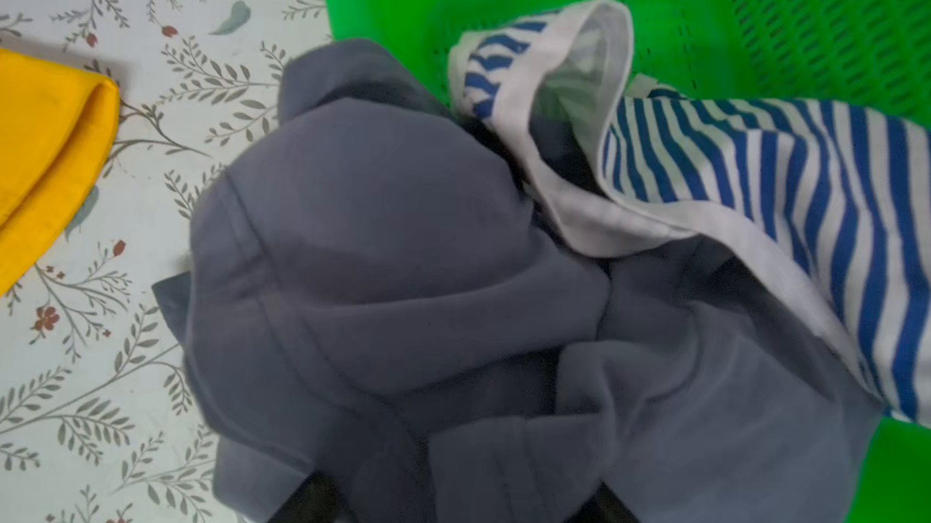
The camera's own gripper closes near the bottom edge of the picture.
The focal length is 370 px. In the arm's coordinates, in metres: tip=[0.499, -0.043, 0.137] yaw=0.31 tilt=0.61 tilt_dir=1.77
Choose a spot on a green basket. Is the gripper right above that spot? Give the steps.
Green basket: at (788, 23)
Going straight down, the gripper lands at: (439, 416)
Gap right in the image: about 0.188 m
Gap up in the image: about 0.203 m
Image right, in the arm's axes = (cos(yaw), sin(yaw)) = (cos(0.31), sin(0.31)) = (0.952, 0.305)
Image up, in the arm's axes = (-sin(yaw), cos(yaw)) = (-0.305, 0.952)
Move = gap right * image right + gap up * image up = 0.188 * (0.952, 0.305) + 0.203 * (-0.305, 0.952) = (0.117, 0.251) m
New position = tip + move = (0.499, -0.043) + (0.117, 0.251) = (0.616, 0.208) m
Length of the move = sqrt(0.117^2 + 0.251^2) = 0.277 m
Lined up (within 0.02 m)? 0.277 >= 0.02, so no
